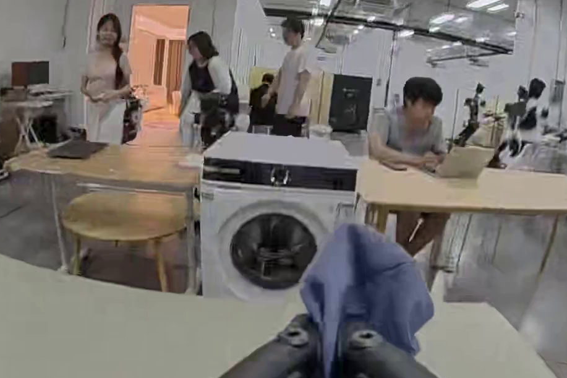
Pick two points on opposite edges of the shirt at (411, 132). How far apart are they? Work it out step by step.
Actual size ≈ 45.0 cm
Endpoints: (373, 124), (443, 139)
Apparent size = √((443 - 373)² + (139 - 124)²) = 72 px
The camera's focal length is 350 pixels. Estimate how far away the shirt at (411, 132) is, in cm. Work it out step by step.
Distance from the camera = focal length · actual size / apparent size = 350 · 45.0 / 72 = 218.8 cm
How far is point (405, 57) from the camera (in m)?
7.785
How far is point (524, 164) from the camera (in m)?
3.821
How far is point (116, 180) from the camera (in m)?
1.222
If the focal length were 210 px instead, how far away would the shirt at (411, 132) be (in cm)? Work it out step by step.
Distance from the camera = focal length · actual size / apparent size = 210 · 45.0 / 72 = 131.2 cm
